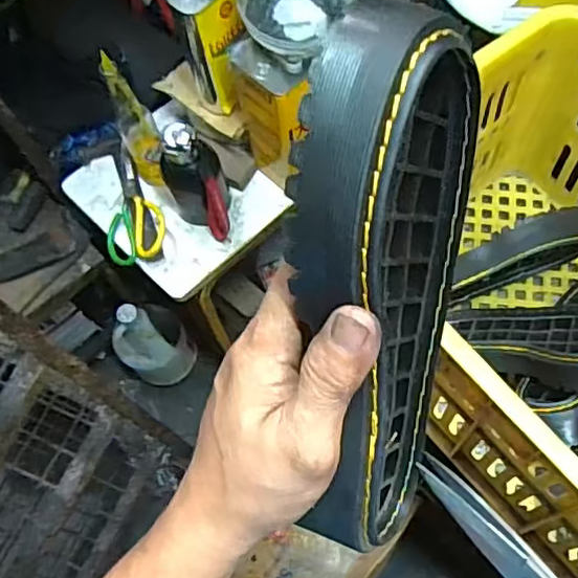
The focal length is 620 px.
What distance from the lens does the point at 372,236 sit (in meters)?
0.24

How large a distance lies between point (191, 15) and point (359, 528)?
76.4cm

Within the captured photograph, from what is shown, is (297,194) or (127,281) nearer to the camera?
(297,194)

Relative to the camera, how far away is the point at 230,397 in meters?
0.28

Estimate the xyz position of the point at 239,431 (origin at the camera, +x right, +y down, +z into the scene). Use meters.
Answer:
(-0.020, 0.064, 0.266)

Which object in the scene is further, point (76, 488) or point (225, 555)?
point (76, 488)

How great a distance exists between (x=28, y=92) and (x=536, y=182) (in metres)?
0.86

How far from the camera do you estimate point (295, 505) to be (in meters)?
0.27

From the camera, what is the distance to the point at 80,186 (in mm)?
1075

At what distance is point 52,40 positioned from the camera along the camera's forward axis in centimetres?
118.2

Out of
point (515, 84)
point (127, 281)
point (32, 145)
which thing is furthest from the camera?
point (127, 281)

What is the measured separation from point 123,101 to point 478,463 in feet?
2.26

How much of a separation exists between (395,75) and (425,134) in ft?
0.18

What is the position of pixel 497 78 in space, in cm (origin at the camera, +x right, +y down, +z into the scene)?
(21.7, -20.9, 64.9)

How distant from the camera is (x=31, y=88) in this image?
117.8cm

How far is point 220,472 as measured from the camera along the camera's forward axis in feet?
0.89

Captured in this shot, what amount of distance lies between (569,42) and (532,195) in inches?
7.79

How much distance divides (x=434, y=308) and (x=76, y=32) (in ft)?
3.48

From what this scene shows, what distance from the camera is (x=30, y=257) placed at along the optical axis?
1.16 m

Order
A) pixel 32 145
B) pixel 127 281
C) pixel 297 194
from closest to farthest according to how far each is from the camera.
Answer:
pixel 297 194
pixel 32 145
pixel 127 281

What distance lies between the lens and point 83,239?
3.801 ft

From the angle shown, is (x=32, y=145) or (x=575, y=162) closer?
(x=575, y=162)

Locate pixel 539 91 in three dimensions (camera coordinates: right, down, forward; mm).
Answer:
(282, -213, 698)
